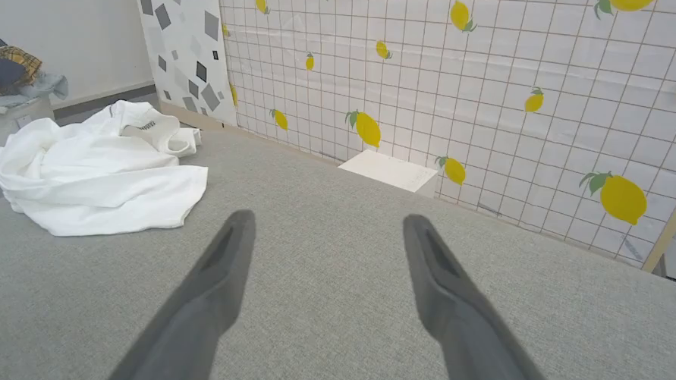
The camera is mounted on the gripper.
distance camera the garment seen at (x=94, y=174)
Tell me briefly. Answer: Maybe 0.395 metres.
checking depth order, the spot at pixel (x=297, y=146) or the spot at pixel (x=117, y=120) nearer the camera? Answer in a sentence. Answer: Pretty sure it's the spot at pixel (x=117, y=120).
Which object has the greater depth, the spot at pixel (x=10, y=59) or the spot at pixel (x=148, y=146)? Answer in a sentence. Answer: That's the spot at pixel (x=10, y=59).
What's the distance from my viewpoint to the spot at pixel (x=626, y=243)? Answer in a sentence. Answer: It's 0.784 metres away.
